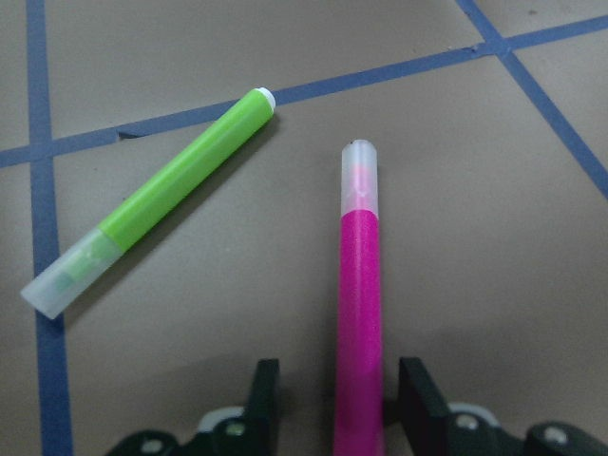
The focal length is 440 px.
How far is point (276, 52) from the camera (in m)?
0.239
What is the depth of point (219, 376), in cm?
16.0
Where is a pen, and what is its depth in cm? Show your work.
Location: (104, 244)
Edge pixels: (34, 306), (272, 96)
Apparent span = √((272 - 34)² + (306 - 96)²) = 317 px
Real span ≈ 13.1 cm
Depth = focal length · real span / apparent span = 440 · 13.1 / 317 = 18.2 cm
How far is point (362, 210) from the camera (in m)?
0.178
